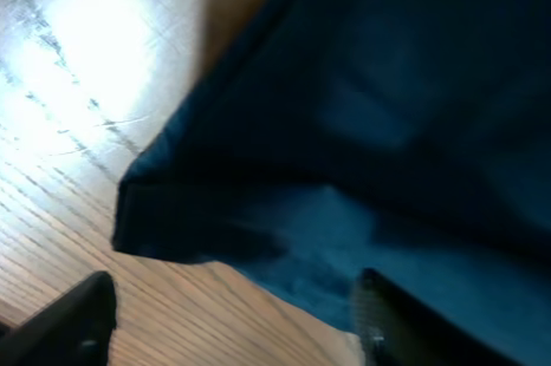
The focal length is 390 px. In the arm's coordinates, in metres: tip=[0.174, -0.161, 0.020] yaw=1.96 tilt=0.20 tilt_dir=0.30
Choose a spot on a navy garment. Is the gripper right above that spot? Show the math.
Navy garment: pixel (386, 143)
Spot straight below the gripper: (233, 222)
Error right in the picture ≈ 0.042 m
Error up in the picture ≈ 0.023 m
Picture right, in the arm's axes = (cos(yaw), sin(yaw)) = (cos(1.96), sin(1.96)) = (-0.379, 0.925)
Picture up, in the arm's axes = (-sin(yaw), cos(yaw)) = (-0.925, -0.379)
Move = error right × picture right + error up × picture up = 0.042 × (-0.379, 0.925) + 0.023 × (-0.925, -0.379) = (-0.037, 0.030) m
Goal = tip + move = (0.174, -0.161) + (-0.037, 0.030) = (0.137, -0.131) m
Length of the move = √((-0.037)² + 0.030²) = 0.048 m
Lined up (within 0.02 m)? 0.048 ≥ 0.02, so no
